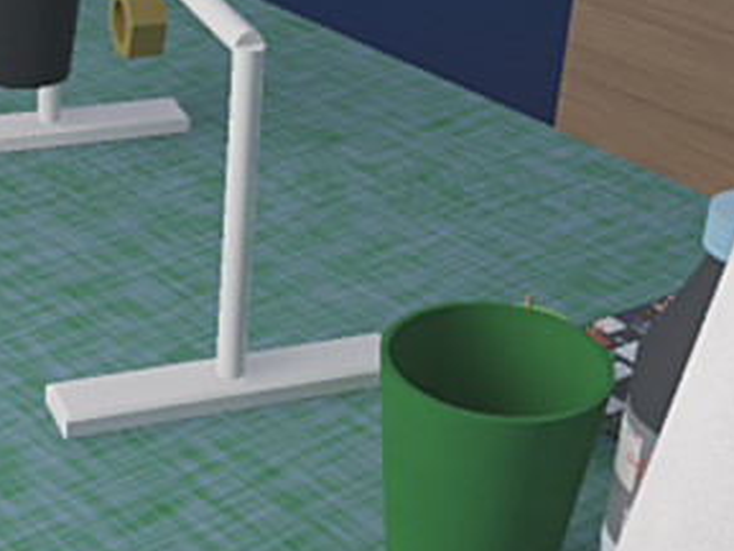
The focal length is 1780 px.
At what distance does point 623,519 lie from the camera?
611 millimetres

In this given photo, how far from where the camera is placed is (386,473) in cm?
63.4

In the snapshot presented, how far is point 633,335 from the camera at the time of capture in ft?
2.78

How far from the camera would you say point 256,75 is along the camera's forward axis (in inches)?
28.01

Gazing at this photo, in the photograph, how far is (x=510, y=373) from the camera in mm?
665

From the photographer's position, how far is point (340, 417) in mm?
781

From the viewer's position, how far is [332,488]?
73.2 centimetres

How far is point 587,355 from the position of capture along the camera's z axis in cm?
64.1

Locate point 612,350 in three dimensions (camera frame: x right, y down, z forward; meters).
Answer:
(0.113, 0.035, 0.834)

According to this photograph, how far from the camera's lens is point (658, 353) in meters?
0.58
